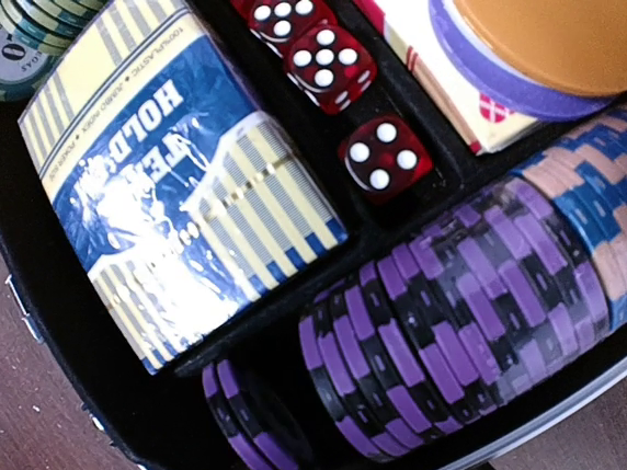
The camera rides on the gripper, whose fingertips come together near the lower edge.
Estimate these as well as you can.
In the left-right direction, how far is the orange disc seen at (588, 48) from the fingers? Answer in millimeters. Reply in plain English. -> The side offset from the fingertips to the orange disc seen at (588, 48) works out to 39 mm to the right.
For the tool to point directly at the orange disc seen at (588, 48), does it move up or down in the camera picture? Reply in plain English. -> To point straight at the orange disc seen at (588, 48), the robot's hand shifts in its camera picture up.
